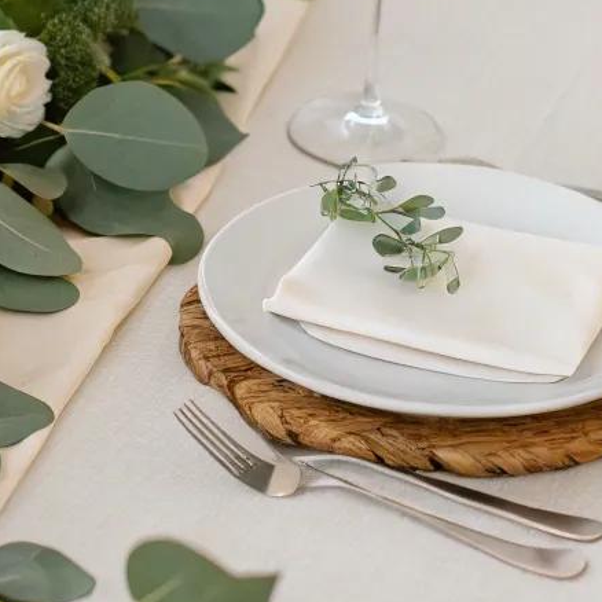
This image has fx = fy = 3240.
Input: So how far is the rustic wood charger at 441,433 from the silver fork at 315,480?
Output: ~0.07 m.
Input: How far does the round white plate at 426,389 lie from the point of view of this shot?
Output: ~1.62 m.
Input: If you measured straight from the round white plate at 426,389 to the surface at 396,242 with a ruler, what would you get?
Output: ~0.09 m.
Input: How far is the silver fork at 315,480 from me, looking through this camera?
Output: ~1.60 m.
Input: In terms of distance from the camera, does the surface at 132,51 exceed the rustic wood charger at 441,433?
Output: Yes.
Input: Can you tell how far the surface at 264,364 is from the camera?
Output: ~1.63 m.
